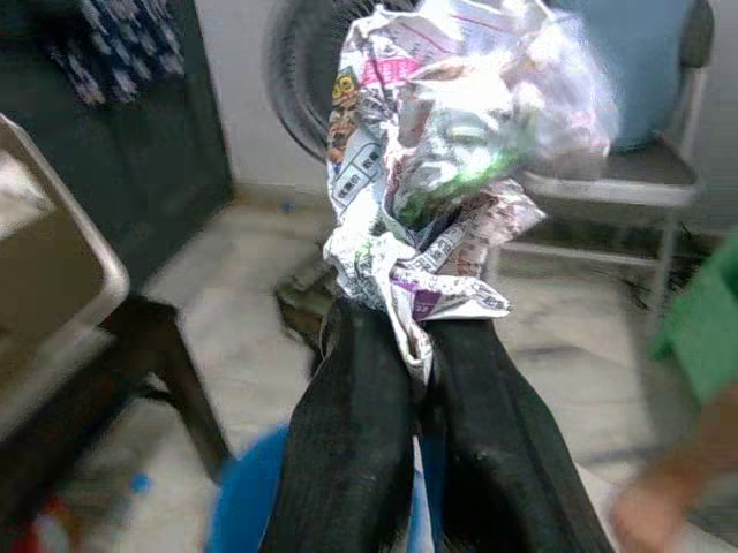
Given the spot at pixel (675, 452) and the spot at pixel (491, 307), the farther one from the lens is the spot at pixel (675, 452).
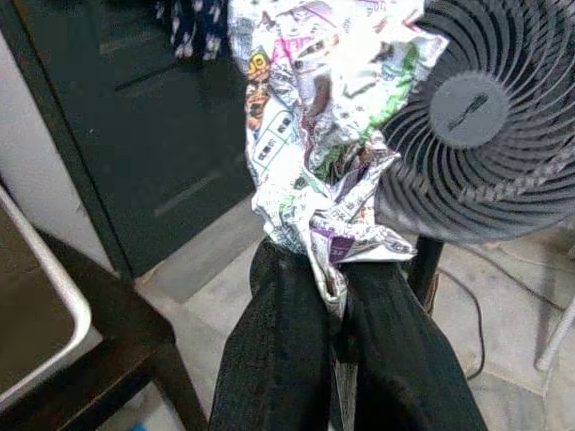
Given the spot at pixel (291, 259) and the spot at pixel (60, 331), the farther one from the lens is the spot at pixel (60, 331).
